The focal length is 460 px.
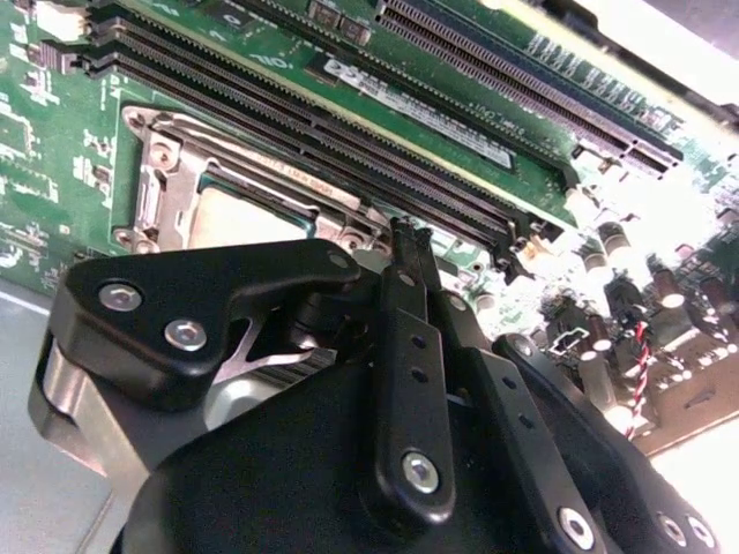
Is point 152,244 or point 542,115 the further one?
point 152,244

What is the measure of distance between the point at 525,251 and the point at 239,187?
9.6 cm

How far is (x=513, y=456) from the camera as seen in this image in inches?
2.90

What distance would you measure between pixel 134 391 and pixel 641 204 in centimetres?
14.6

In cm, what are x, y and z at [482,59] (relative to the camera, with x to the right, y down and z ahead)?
(2.8, -5.3, 11.2)

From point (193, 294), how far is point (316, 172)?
0.082 metres

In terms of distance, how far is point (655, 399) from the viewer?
0.170 m

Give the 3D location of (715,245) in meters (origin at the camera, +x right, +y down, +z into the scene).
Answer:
(0.112, -0.009, 0.146)

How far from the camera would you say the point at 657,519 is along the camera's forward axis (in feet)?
0.255

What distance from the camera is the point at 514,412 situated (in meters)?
0.083

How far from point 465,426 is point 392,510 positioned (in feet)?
0.101

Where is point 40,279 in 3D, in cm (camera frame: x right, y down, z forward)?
(-15.4, 0.3, 21.3)

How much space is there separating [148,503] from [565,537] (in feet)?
0.176

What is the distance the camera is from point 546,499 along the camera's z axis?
0.218 ft

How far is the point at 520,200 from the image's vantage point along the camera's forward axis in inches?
4.30

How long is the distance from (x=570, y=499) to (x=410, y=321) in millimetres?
43

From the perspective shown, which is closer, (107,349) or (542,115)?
(107,349)

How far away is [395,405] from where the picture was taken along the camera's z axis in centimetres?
7.2

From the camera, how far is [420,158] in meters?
0.143

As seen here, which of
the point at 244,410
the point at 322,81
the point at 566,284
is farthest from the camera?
the point at 244,410

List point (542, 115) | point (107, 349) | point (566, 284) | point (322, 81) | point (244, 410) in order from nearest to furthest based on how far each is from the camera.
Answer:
point (107, 349) < point (322, 81) < point (542, 115) < point (566, 284) < point (244, 410)

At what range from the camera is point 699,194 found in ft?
0.447

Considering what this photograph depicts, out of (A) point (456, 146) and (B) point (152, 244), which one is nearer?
(A) point (456, 146)
